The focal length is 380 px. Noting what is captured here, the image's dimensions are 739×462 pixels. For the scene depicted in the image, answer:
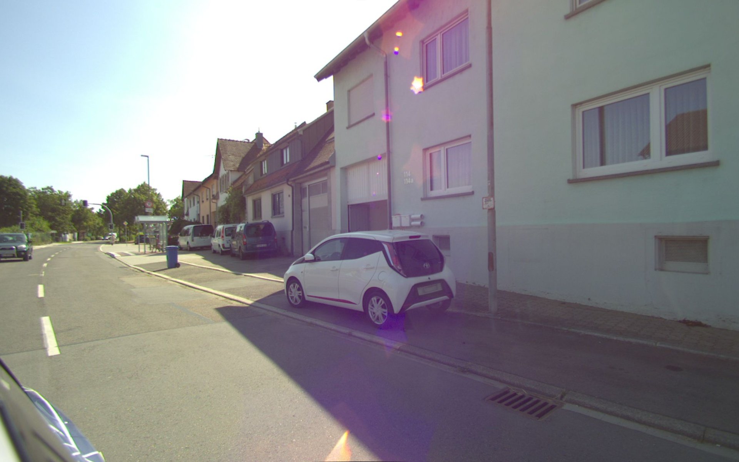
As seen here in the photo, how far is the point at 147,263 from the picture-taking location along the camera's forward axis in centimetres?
1659

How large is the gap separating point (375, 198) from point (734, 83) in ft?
38.0

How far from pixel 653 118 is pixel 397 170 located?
654cm

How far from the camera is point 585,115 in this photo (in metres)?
6.82

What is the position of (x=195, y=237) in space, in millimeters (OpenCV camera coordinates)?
(-12809, 584, 29278)

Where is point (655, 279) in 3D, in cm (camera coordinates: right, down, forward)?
(438, 73, 576)

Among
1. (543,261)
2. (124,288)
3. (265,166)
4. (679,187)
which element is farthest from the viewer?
(265,166)

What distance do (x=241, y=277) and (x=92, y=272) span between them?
6.70 meters

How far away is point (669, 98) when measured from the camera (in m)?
5.75

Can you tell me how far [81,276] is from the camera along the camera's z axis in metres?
12.2

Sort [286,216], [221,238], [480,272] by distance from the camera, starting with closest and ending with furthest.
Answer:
[480,272]
[286,216]
[221,238]

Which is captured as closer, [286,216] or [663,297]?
[663,297]

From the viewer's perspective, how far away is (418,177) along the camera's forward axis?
1058 cm

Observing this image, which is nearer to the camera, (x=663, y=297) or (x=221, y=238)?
(x=663, y=297)

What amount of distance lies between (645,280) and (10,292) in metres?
13.1

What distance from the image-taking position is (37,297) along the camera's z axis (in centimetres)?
835

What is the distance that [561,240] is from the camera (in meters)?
7.01

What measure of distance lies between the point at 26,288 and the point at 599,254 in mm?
12950

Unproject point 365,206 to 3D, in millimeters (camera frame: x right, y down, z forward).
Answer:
(51, -908, 15145)

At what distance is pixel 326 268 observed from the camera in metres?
6.79

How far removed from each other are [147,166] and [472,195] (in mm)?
33612

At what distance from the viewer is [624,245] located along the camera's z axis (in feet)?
20.1

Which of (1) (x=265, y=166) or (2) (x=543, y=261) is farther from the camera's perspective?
(1) (x=265, y=166)
